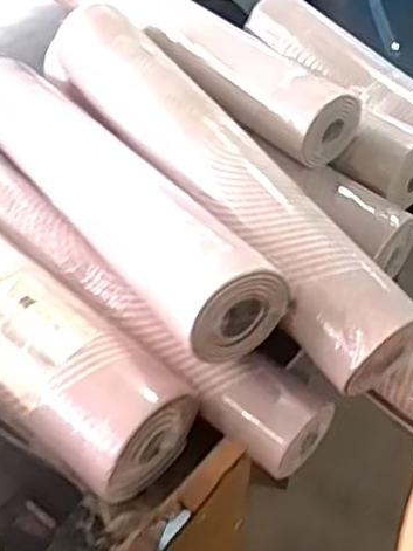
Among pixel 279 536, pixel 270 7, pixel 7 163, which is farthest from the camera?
pixel 279 536

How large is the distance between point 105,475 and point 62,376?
0.086 m

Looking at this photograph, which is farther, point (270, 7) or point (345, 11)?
point (345, 11)

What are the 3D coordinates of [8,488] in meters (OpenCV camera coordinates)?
(-0.162, 0.176, 0.621)

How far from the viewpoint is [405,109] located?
844 millimetres

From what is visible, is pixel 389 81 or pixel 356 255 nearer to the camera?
pixel 356 255

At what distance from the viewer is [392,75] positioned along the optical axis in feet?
2.901

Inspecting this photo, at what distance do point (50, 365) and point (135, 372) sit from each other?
6.8cm

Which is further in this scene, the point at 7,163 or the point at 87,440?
the point at 7,163

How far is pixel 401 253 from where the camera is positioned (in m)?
0.741

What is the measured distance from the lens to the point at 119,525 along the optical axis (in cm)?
59.2

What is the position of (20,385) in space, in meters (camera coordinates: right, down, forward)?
(-0.148, 0.088, 0.598)

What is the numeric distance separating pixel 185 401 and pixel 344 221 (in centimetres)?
24.1

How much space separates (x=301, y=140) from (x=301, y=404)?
274mm

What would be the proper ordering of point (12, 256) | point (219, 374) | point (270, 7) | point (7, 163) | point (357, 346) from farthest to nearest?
point (270, 7) > point (7, 163) > point (12, 256) > point (219, 374) > point (357, 346)

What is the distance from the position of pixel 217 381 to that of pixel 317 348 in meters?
0.090

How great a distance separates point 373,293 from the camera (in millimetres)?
565

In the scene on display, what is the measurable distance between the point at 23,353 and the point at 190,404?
0.462 feet

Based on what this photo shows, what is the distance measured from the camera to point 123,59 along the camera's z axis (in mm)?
764

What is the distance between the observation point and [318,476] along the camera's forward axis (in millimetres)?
1411

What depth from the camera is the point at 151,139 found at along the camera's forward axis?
748 millimetres

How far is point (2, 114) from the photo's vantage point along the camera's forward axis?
828 mm

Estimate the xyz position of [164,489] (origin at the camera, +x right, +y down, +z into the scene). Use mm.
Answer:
(-35, 181, 622)
